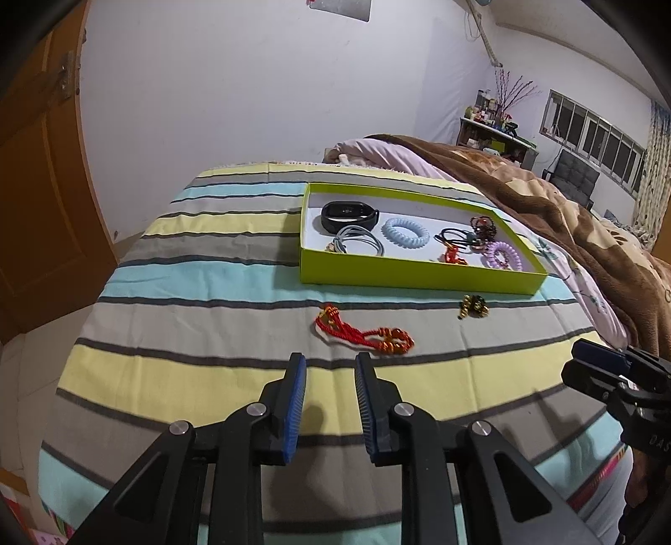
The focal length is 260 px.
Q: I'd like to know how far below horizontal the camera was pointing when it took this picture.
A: Roughly 40 deg.
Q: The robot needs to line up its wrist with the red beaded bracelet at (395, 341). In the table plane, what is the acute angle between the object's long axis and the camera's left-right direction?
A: Roughly 21 deg.
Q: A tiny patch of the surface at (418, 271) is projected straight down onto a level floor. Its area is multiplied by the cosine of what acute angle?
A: Roughly 87 deg.
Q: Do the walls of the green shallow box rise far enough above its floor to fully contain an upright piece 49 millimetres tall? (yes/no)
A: No.
